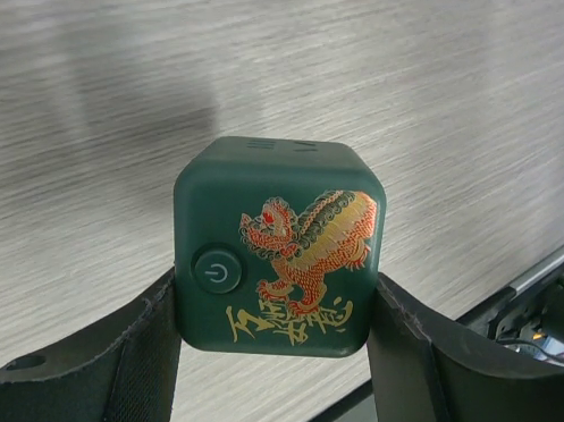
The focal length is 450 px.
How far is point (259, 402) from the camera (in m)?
0.28
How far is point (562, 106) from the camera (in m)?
0.37
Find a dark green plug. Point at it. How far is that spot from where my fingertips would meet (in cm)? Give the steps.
Where the fingertips would meet: pixel (279, 278), depth ~ 14.9 cm
Dark green plug: pixel (279, 218), depth ~ 11.6 cm
Ahead = object depth - fingertip depth = 11.6 - 14.9 = -3.3 cm
Right of the fingertips ~ 0.1 cm
Down from the fingertips ~ -2.0 cm
Straight-line distance = sqrt(ahead**2 + right**2 + down**2) = sqrt((-3.3)**2 + 0.1**2 + (-2.0)**2) = 3.9 cm
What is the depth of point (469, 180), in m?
0.33
